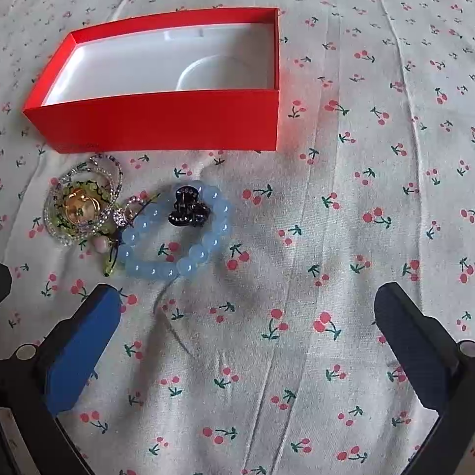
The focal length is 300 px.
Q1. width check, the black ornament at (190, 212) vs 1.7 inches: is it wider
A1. No

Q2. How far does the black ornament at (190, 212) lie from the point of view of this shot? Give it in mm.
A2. It's roughly 182 millimetres from the lens.

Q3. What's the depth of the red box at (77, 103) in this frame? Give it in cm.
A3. About 16.1 centimetres.

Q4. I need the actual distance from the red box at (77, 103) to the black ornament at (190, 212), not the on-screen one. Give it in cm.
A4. Close to 10.1 centimetres.

